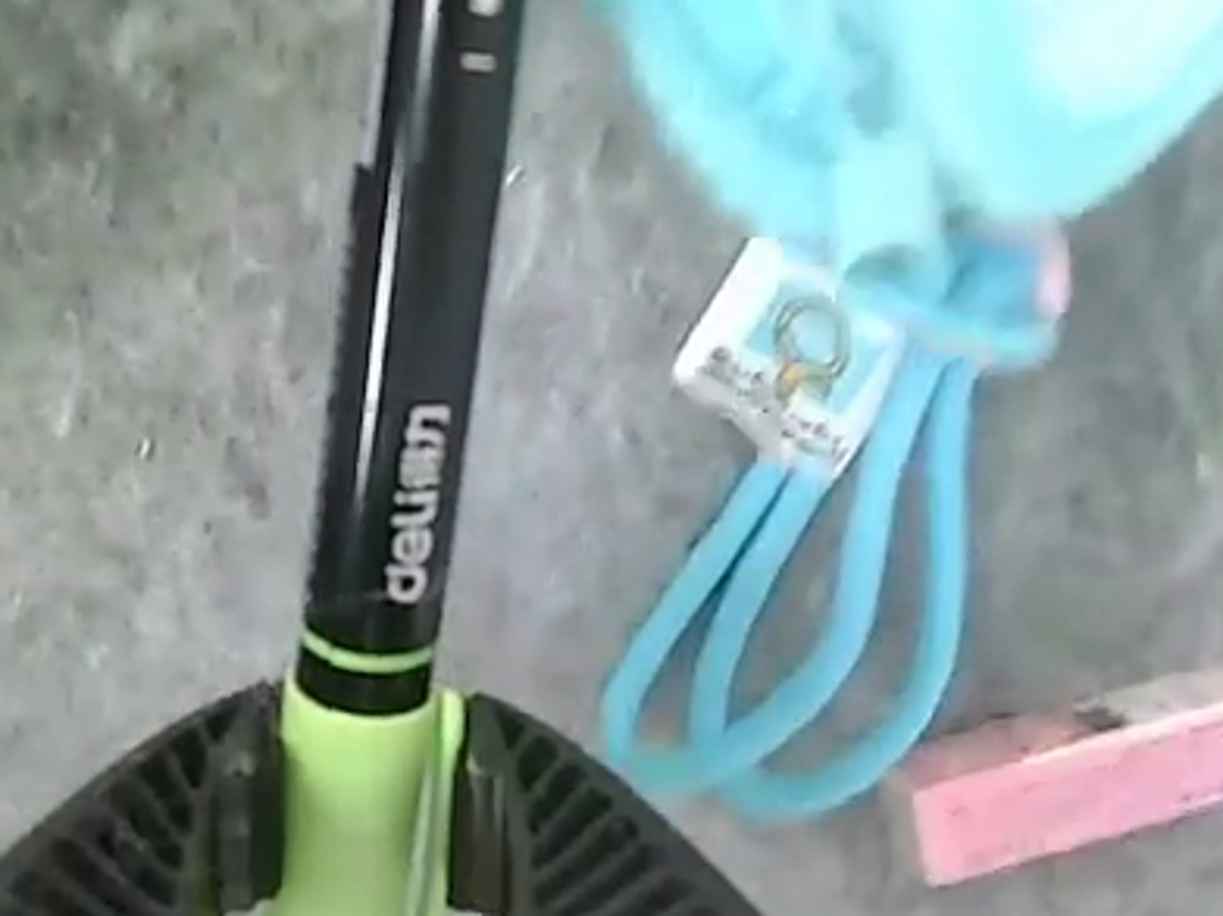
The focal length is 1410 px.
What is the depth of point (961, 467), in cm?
21.6
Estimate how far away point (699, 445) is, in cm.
21.3
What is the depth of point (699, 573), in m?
0.22
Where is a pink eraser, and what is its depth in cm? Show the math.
Location: (1096, 773)
Edges: (1076, 706), (1112, 836)
Size in pixels = √((1112 - 1076)² + (836 - 706)²) = 135 px
True size ≈ 2.0 cm
Depth = focal length × true size / size in pixels = 1410 × 2.0 / 135 = 20.9 cm
